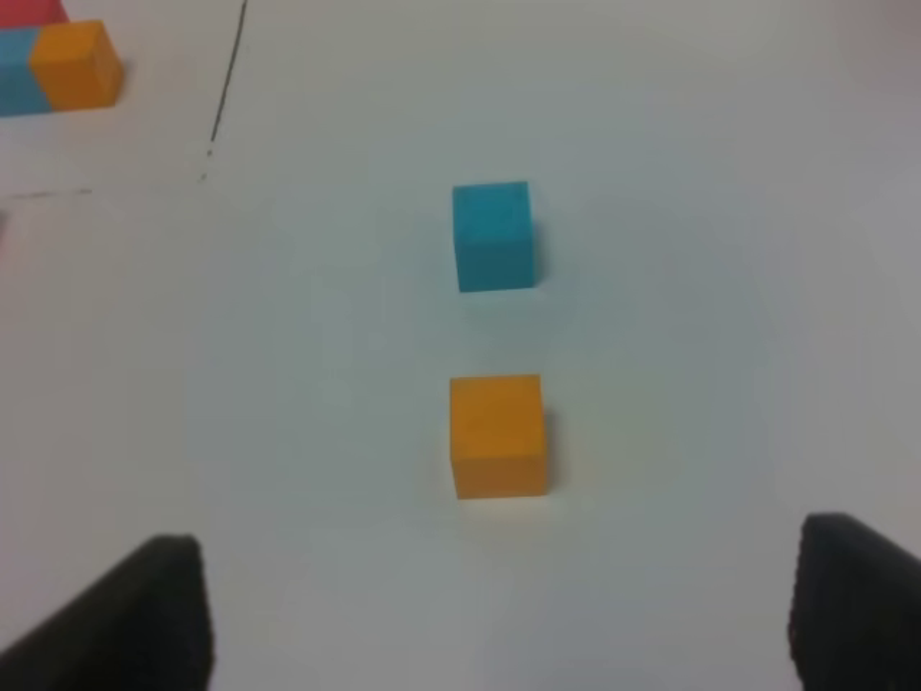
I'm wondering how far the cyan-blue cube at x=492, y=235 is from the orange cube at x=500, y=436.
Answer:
~11.7 cm
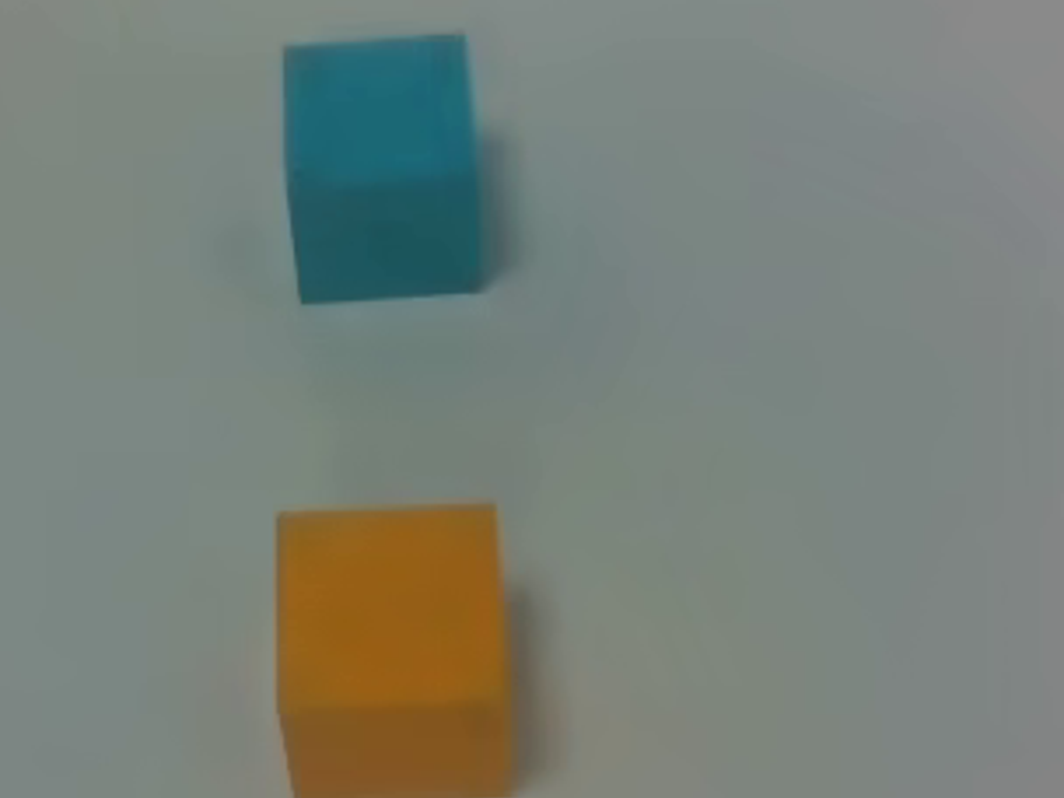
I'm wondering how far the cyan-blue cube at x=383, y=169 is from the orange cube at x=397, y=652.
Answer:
~11.5 cm
